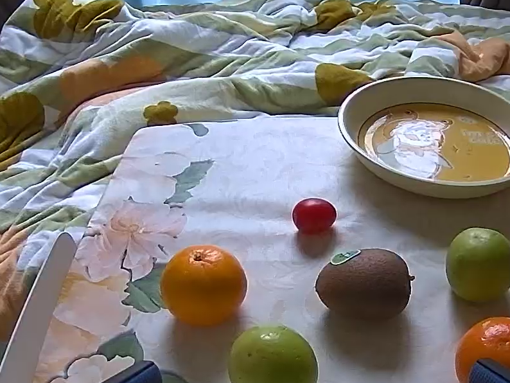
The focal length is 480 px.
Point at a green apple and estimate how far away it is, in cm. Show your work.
Position in the image: (273, 367)
Opposite edges: (228, 368), (317, 368)
Span in the image = 317 - 228 = 89 px
True span ≈ 5.0 cm
Distance = focal length * true span / span in the image = 480 * 5.0 / 89 = 27.0 cm
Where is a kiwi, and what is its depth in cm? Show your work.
Position in the image: (366, 283)
Opposite edges: (315, 284), (410, 284)
Span in the image = 410 - 315 = 95 px
True span ≈ 6.1 cm
Distance = focal length * true span / span in the image = 480 * 6.1 / 95 = 30.8 cm
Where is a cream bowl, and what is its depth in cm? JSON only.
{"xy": [380, 95], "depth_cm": 48.8}
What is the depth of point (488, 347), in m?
0.26
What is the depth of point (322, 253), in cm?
36.6
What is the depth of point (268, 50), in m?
0.95
